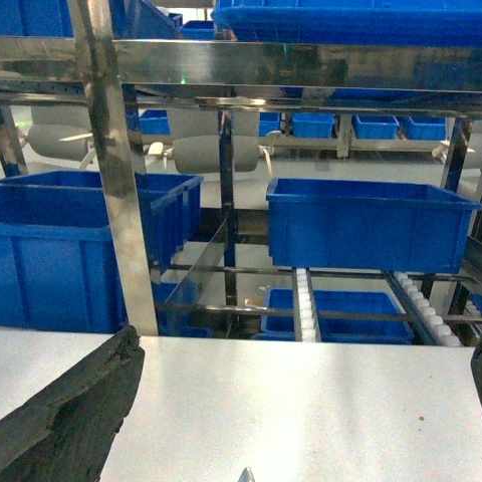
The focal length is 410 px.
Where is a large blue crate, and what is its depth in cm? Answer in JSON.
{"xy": [431, 228], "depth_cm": 90.0}
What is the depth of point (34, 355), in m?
0.487
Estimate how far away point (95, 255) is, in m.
0.565
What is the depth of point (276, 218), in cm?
89.7
